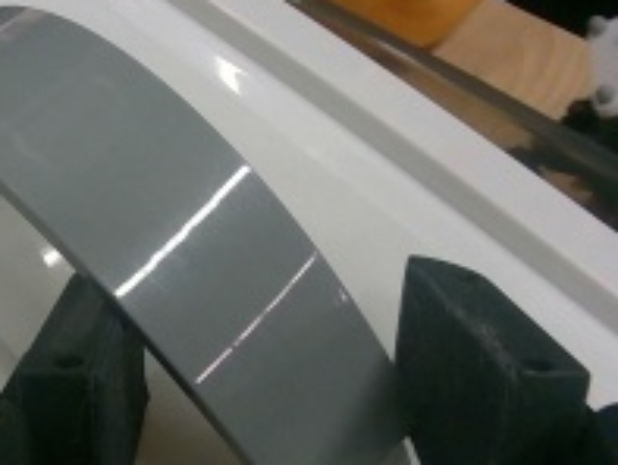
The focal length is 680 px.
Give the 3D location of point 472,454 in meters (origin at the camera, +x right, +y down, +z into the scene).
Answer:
(0.018, 0.025, 0.080)

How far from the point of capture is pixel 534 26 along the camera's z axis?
519 mm

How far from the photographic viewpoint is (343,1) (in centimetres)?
41.9

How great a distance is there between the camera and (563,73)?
1.587 feet

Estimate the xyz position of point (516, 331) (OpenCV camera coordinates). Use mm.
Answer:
(23, 12, 82)

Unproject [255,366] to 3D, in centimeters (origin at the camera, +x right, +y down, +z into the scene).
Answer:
(-0.7, 1.6, 8.3)

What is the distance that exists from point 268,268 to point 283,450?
0.075ft

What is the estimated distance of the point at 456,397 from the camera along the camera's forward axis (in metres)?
0.08

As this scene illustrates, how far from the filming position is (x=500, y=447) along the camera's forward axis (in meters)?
0.07

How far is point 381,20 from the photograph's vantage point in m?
0.42

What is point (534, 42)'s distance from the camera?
1.661ft

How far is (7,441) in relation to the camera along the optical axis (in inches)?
2.30

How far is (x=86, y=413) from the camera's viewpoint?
0.218 ft
